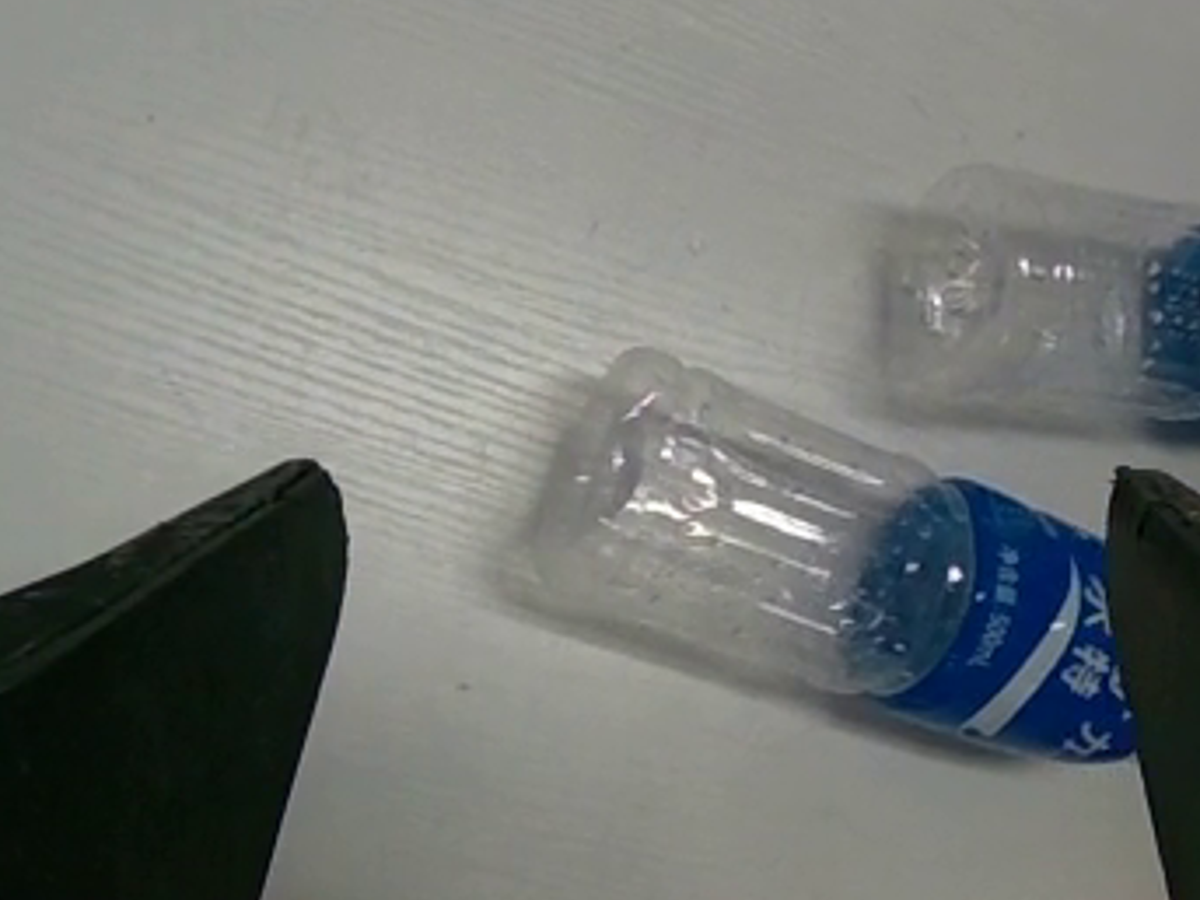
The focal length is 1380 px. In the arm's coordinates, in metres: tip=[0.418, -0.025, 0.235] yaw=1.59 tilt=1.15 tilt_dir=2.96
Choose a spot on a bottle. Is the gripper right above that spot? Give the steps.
Bottle: pixel (711, 523)
Where the gripper would land: (403, 585)
Error right in the picture ≈ 0.078 m
Error up in the picture ≈ 0.018 m
Picture right, in the arm's axes = (cos(yaw), sin(yaw)) = (cos(1.59), sin(1.59)) = (-0.019, 1.000)
Picture up, in the arm's axes = (-sin(yaw), cos(yaw)) = (-1.000, -0.019)
Move = error right × picture right + error up × picture up = 0.078 × (-0.019, 1.000) + 0.018 × (-1.000, -0.019) = (-0.019, 0.078) m
New position = tip + move = (0.418, -0.025) + (-0.019, 0.078) = (0.399, 0.053) m
Length of the move = √((-0.019)² + 0.078²) = 0.080 m
Lined up (within 0.02 m)? 0.080 ≥ 0.02, so no
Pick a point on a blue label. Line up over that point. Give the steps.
Blue label: pixel (1023, 681)
Where the gripper would land: (403, 585)
Error right in the picture ≈ 0.140 m
Error up in the picture ≈ -0.023 m
Picture right, in the arm's axes = (cos(yaw), sin(yaw)) = (cos(1.59), sin(1.59)) = (-0.019, 1.000)
Picture up, in the arm's axes = (-sin(yaw), cos(yaw)) = (-1.000, -0.019)
Move = error right × picture right + error up × picture up = 0.140 × (-0.019, 1.000) + (-0.023) × (-1.000, -0.019) = (0.020, 0.140) m
New position = tip + move = (0.418, -0.025) + (0.020, 0.140) = (0.438, 0.115) m
Length of the move = √(0.020² + 0.140²) = 0.141 m
Lined up already (within 0.02 m)? 0.141 ≥ 0.02, so no
